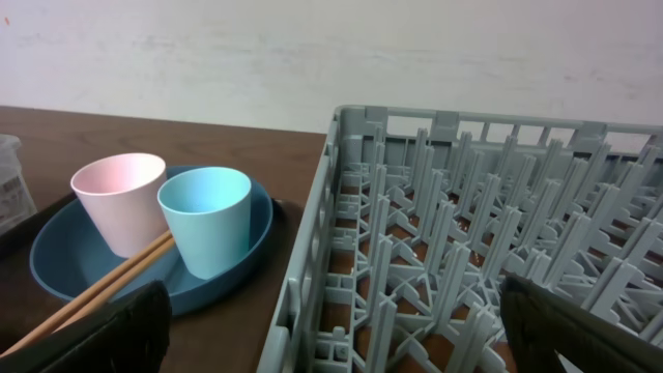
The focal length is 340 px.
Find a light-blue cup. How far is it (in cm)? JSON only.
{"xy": [203, 197], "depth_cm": 31.5}
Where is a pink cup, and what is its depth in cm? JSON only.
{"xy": [135, 170], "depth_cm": 32.9}
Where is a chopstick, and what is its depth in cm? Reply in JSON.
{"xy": [114, 281], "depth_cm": 24.4}
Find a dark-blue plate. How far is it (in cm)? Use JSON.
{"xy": [73, 257], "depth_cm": 30.5}
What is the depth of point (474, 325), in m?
0.189
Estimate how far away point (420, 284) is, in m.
0.302
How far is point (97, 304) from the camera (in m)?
0.220
